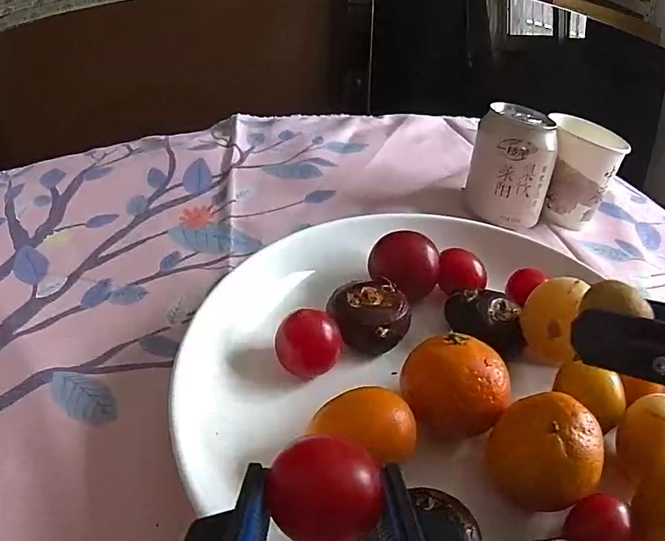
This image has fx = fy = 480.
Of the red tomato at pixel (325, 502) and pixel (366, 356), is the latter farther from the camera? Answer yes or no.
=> yes
